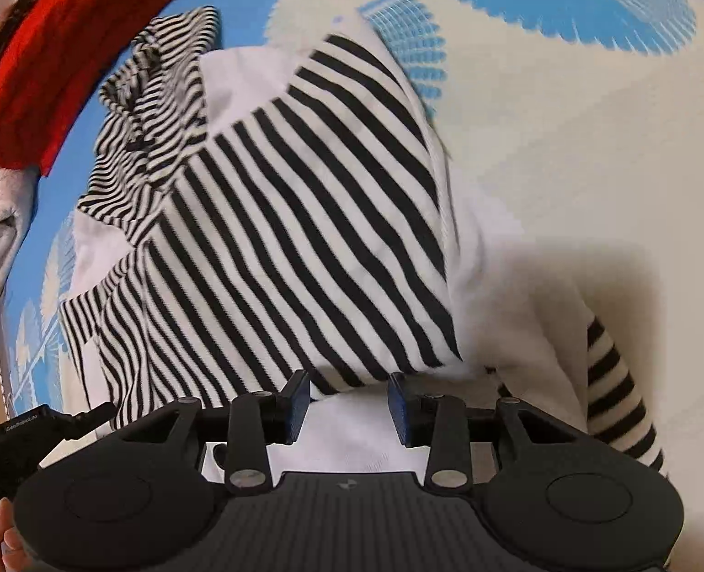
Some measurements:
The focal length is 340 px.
Input: Estimate depth: the striped sleeve near x=622, y=390.
A) 12.9 cm
B) 6.6 cm
Output: A
Input: What is the distance between the camera and the surface at x=496, y=61?
A) 11.5 cm
B) 17.1 cm
Output: B
Input: Give me the depth of the surface at x=338, y=467.
A) 18.0 cm
B) 32.1 cm
Output: A
